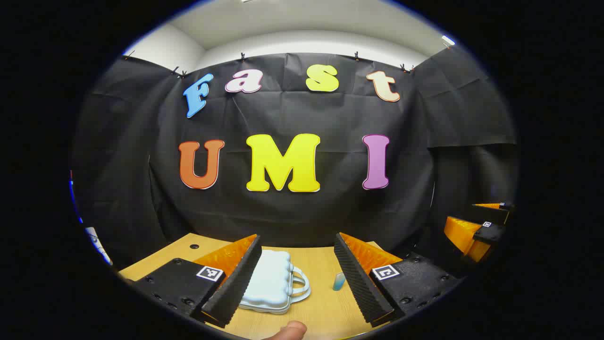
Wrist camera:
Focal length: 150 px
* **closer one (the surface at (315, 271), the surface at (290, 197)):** The surface at (315, 271).
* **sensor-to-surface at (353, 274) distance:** 68 millimetres.
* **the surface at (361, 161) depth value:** 669 millimetres.
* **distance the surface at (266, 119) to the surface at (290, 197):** 430 millimetres.
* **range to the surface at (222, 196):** 656 millimetres.
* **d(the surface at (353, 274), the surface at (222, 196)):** 726 millimetres.
